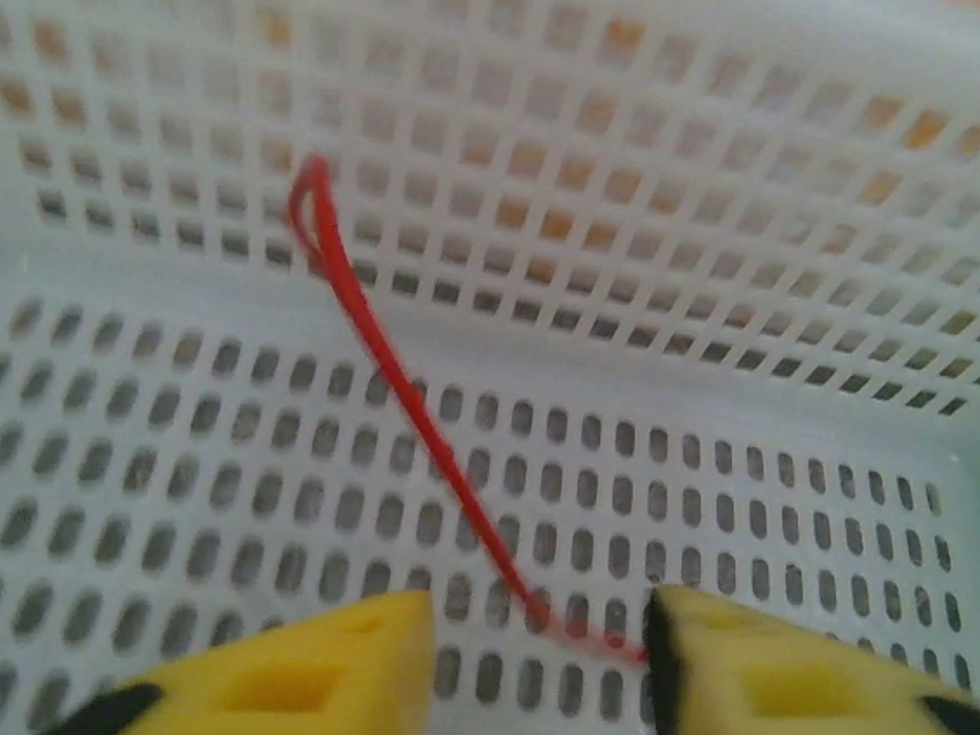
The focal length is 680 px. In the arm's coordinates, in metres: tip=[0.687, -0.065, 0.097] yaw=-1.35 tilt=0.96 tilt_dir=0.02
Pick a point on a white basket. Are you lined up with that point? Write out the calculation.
White basket: pixel (717, 231)
Spot straight below the gripper: (455, 660)
Gap right in the image ≈ 0.049 m
Gap up in the image ≈ 0.089 m
Image right, in the arm's axes = (cos(yaw), sin(yaw)) = (cos(-1.35), sin(-1.35)) = (0.219, -0.976)
Image up, in the arm's axes = (-sin(yaw), cos(yaw)) = (0.976, 0.219)
Move = gap right × image right + gap up × image up = 0.049 × (0.219, -0.976) + 0.089 × (0.976, 0.219) = (0.098, -0.028) m
Goal = tip + move = (0.687, -0.065) + (0.098, -0.028) = (0.785, -0.093) m
Distance to move = √(0.098² + (-0.028)²) = 0.102 m
Lined up (within 0.02 m)? 0.102 ≥ 0.02, so no
